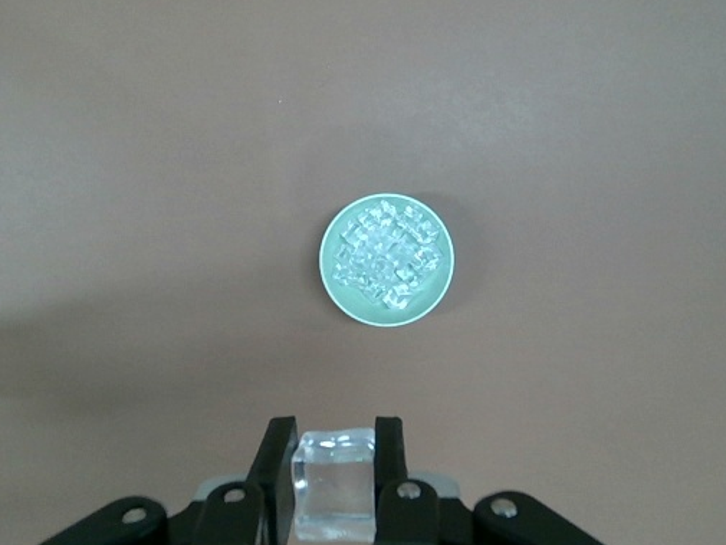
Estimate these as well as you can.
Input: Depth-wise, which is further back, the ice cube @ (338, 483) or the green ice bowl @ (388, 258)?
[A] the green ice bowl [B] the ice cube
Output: [A] the green ice bowl
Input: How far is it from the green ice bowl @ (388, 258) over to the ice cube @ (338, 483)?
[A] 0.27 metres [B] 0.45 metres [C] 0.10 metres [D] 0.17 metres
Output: [B] 0.45 metres
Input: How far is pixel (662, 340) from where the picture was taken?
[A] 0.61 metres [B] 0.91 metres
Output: [A] 0.61 metres
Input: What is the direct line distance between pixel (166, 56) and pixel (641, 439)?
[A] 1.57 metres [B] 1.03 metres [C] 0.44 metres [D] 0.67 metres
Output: [D] 0.67 metres
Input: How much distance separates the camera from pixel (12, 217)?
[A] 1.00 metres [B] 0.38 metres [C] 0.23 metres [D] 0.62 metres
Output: [D] 0.62 metres
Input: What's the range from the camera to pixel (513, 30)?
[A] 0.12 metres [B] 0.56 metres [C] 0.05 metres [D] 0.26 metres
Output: [B] 0.56 metres
